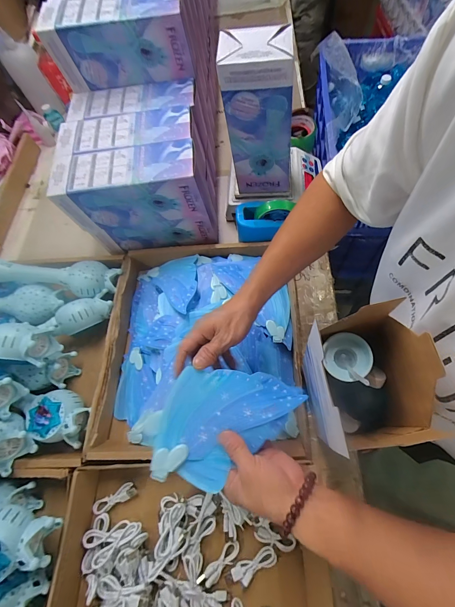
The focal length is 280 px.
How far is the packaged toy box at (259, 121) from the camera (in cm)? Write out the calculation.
Edge pixels: (257, 26), (257, 196)
Real size ≈ 30.7 cm
Size in the image = 196 − 26 = 170 px
Depth = focal length × real size ÷ size in the image = 280 × 30.7 ÷ 170 = 50.6 cm
